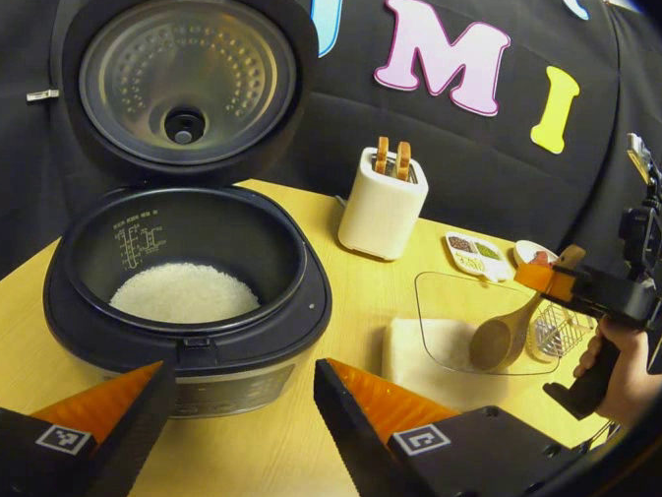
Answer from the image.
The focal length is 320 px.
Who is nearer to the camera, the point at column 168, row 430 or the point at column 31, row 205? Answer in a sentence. The point at column 168, row 430 is nearer the lens.
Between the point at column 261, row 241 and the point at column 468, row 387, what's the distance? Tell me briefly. approx 30.5 centimetres
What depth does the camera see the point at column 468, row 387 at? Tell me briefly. Somewhere near 30.3 centimetres.
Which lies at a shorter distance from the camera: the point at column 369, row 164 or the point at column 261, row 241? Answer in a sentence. The point at column 261, row 241 is nearer the lens.
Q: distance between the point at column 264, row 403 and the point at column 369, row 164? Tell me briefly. 46.0 centimetres or so.
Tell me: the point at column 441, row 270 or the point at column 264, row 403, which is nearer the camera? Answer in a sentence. The point at column 264, row 403 is closer.
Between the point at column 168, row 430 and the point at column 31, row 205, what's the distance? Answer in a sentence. My estimate is 88.5 centimetres.
